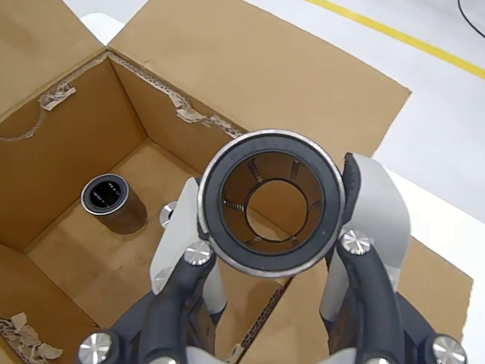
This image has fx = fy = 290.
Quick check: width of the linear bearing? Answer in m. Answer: 0.048
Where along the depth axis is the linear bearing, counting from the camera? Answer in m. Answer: 0.095
